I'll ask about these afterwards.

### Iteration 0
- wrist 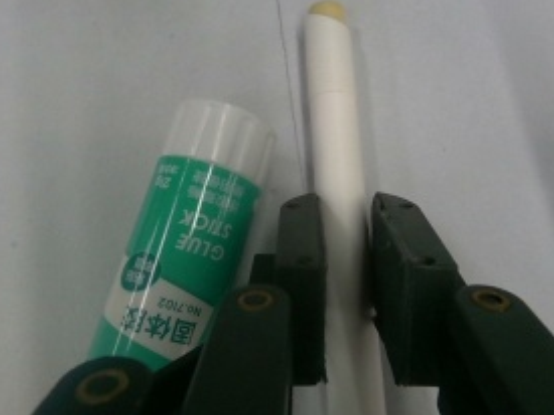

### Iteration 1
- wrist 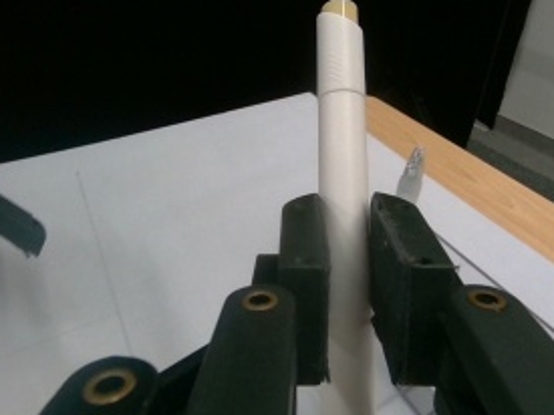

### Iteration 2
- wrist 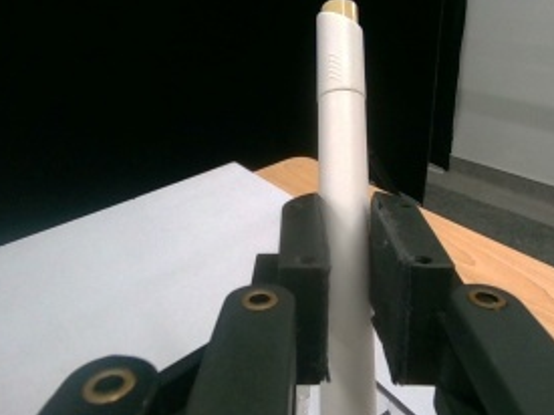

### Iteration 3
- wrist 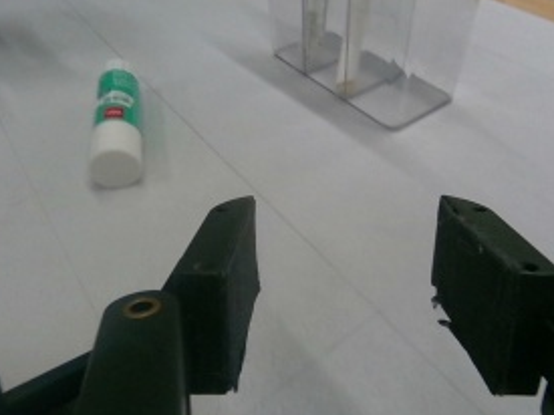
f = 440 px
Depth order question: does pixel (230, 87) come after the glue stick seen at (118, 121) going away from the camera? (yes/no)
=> yes
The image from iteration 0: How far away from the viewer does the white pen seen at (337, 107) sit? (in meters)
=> 0.095 meters
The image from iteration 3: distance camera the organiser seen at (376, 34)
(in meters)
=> 0.228 meters
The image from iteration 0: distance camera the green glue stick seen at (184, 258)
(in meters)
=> 0.088 meters
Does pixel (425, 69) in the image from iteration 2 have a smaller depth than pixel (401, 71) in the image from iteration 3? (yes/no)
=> no
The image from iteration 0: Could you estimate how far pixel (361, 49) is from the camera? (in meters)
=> 0.125 meters
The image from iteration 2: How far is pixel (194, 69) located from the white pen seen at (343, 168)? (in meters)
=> 0.680 meters
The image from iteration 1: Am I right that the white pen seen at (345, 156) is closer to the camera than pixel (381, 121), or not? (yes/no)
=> yes
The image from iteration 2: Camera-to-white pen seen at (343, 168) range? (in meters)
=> 0.091 meters
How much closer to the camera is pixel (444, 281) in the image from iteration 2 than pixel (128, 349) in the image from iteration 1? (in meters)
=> 0.214 meters
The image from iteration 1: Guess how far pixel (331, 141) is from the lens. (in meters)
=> 0.094 meters
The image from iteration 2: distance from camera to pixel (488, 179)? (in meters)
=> 1.673 meters
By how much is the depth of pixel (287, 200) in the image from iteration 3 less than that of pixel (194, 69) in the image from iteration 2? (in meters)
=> 0.496 meters
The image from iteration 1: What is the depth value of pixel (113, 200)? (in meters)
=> 0.408 meters
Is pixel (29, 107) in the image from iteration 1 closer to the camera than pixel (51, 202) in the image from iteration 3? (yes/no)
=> no
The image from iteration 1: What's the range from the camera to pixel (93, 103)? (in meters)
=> 0.706 meters
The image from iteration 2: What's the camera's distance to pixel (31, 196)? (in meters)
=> 0.619 meters
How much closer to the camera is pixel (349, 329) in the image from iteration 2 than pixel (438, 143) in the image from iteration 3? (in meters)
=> 0.158 meters
